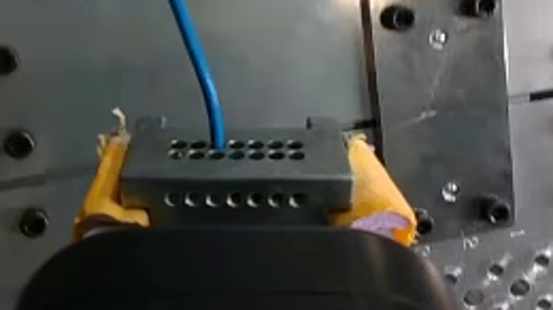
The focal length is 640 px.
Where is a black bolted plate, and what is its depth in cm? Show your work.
Position in the image: (437, 98)
Edges: (370, 114), (508, 105)
Apparent span = sqrt((508 - 370)^2 + (114 - 105)^2) = 138 px
Real span: about 5.2 cm
Distance = focal length * real span / apparent span = 640 * 5.2 / 138 = 24.1 cm
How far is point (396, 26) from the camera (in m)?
0.231
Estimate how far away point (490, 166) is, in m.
0.246
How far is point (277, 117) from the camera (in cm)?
23.7
